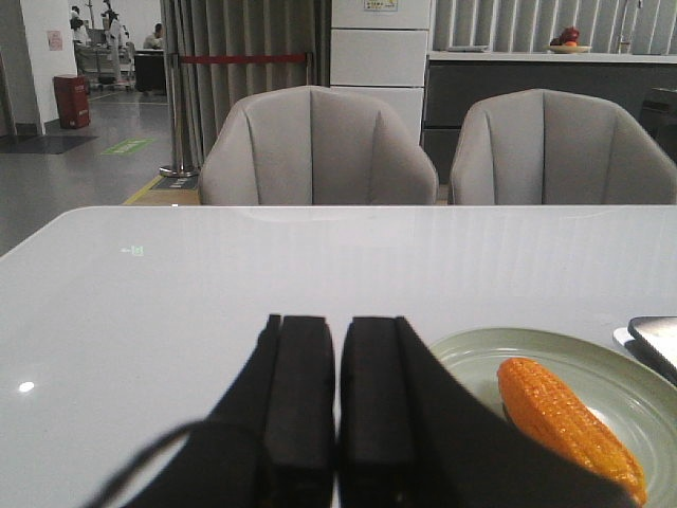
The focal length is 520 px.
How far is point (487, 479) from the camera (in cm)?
6.1
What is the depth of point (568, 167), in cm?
117.5
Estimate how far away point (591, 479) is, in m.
0.06
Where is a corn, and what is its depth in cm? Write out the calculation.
Pixel: (568, 424)
Endpoints: (497, 371), (647, 484)
Size in pixels = √((647 − 497)² + (484 − 371)²) = 188 px
Real size ≈ 11.8 cm
Distance from the camera = focal length × real size ÷ size in pixels = 520 × 11.8 ÷ 188 = 32.6 cm
